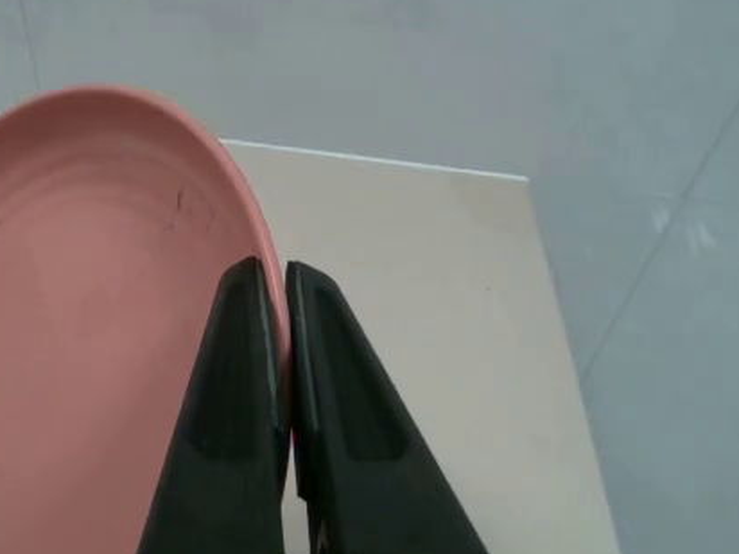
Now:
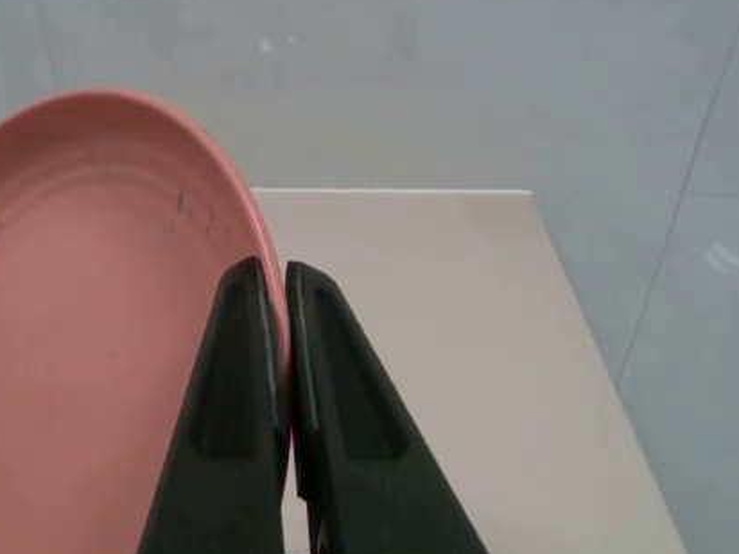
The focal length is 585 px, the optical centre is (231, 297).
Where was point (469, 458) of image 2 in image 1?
hidden
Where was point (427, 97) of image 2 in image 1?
[430, 62]
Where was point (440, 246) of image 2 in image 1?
[422, 231]
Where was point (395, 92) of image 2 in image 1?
[395, 51]
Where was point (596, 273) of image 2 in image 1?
[579, 269]
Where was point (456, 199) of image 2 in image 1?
[446, 177]
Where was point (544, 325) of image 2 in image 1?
[520, 337]
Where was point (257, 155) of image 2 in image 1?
[235, 104]
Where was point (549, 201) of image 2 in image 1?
[544, 190]
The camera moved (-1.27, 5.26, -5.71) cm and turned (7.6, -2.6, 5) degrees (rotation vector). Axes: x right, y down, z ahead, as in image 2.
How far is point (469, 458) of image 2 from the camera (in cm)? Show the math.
In image 1: hidden, so can't triangulate
Estimated depth: about 43.4 cm
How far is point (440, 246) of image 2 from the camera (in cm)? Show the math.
In image 1: (422, 231)
Lens distortion: small
Without the rotation = (422, 231) rotated by (-7.6, 2.6, -5) degrees = (447, 291)
Parallax in y = 291 - 246 = 45 px
Pixels from centre = 291 - 297 = -6 px
Depth = (focal length * move down - pixels from centre * move ahead) / parallax = (585 * 5.26 - (-6) * (-5.71)) / 45 = (3077.1 - 34.26) / 45 = 3042.84 / 45 = 67.6 cm
